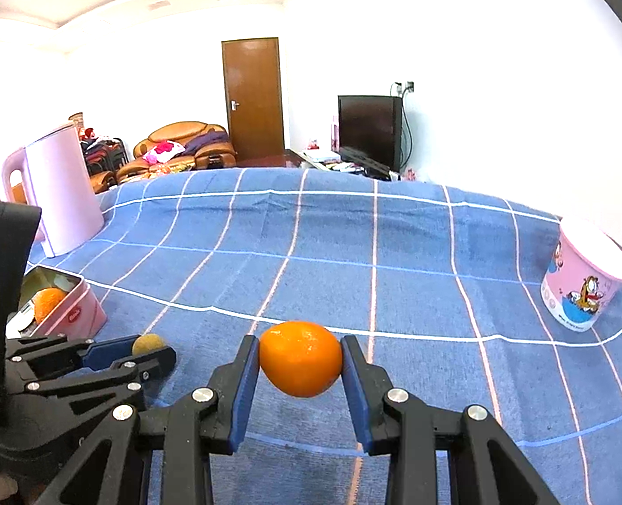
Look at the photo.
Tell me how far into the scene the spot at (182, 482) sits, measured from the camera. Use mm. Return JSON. {"result_mm": 37}
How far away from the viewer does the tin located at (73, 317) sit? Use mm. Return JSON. {"result_mm": 159}
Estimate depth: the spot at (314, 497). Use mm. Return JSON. {"result_mm": 94}
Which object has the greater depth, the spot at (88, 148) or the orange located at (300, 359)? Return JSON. {"result": "spot at (88, 148)"}
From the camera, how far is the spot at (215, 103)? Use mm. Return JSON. {"result_mm": 3470}
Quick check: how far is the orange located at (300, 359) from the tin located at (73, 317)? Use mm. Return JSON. {"result_mm": 204}
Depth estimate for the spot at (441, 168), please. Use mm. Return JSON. {"result_mm": 1257}
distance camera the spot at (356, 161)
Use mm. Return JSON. {"result_mm": 1801}
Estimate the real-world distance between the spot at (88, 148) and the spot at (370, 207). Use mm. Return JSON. {"result_mm": 4120}
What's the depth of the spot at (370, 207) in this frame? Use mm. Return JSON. {"result_mm": 298}
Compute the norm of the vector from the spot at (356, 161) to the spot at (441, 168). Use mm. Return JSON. {"result_mm": 678}
